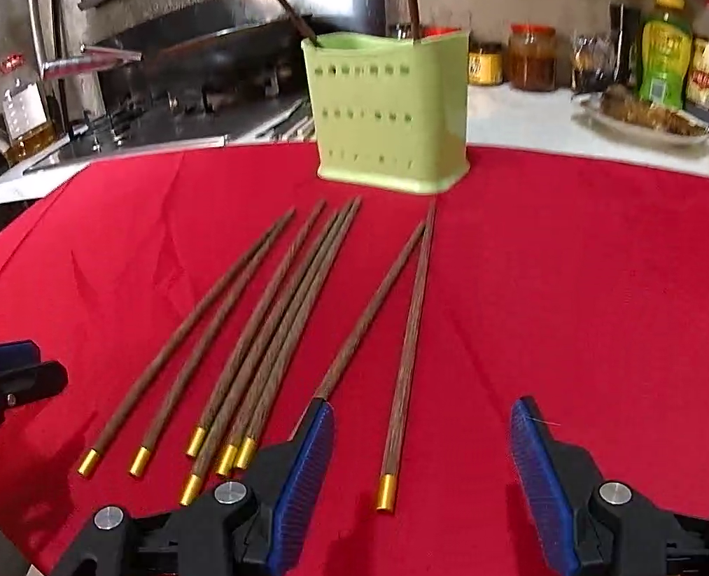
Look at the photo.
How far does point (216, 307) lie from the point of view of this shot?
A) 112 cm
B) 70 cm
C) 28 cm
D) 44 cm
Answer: C) 28 cm
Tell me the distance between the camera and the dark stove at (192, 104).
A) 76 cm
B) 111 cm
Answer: A) 76 cm
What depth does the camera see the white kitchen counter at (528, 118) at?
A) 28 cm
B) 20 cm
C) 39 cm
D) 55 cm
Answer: D) 55 cm
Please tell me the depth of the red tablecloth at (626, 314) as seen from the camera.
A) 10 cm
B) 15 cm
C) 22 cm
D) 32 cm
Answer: C) 22 cm
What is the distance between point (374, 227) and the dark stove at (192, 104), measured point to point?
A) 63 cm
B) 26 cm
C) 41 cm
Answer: A) 63 cm
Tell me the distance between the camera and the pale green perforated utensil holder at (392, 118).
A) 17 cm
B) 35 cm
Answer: B) 35 cm
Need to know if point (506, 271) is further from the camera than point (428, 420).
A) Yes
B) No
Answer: A) Yes
